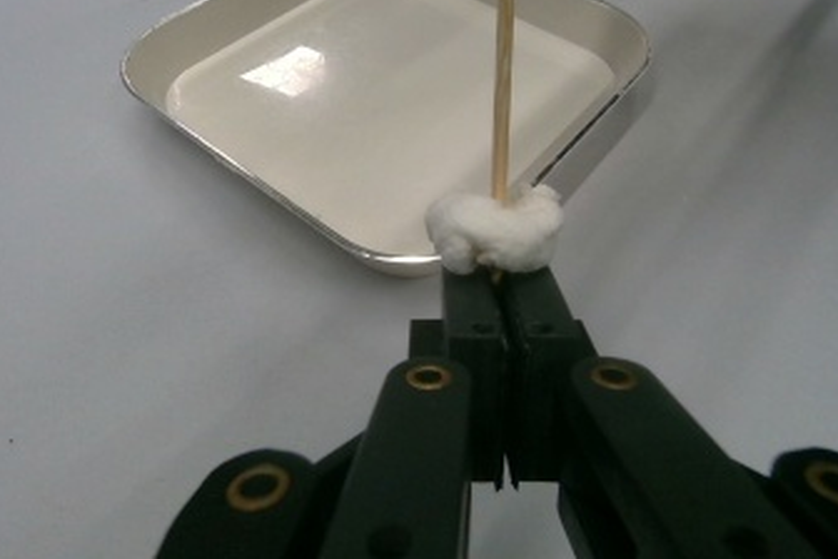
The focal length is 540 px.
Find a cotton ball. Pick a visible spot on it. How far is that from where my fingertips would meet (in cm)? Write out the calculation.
Where the fingertips would meet: pixel (480, 295), depth ≈ 11.4 cm
Cotton ball: pixel (487, 233), depth ≈ 8.2 cm
Forward = object depth - fingertip depth = 8.2 - 11.4 = -3.2 cm
Right of the fingertips ≈ -0.2 cm
Down from the fingertips ≈ -1.1 cm
Straight-line distance = √(forward² + right² + down²) = √((-3.2)² + (-0.2)² + (-1.1)²) = 3.4 cm
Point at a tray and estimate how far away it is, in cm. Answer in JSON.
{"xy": [317, 73], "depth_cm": 21.0}
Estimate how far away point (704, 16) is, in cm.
24.4
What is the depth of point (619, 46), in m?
0.21
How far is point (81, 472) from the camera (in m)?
0.13
